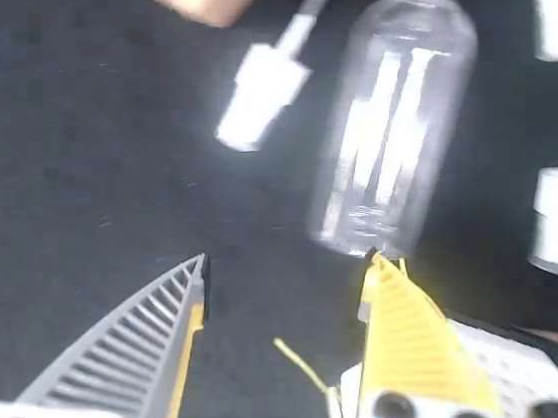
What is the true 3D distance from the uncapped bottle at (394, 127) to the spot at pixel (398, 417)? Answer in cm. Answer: 15.1
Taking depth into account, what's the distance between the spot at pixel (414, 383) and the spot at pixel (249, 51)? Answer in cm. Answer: 16.4
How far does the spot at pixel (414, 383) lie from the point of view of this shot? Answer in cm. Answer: 8.9
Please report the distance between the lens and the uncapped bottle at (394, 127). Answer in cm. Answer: 20.7
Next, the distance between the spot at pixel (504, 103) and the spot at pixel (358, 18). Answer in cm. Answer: 7.2
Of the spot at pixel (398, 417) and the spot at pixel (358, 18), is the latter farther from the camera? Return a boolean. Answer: True
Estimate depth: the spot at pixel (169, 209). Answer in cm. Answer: 23.1
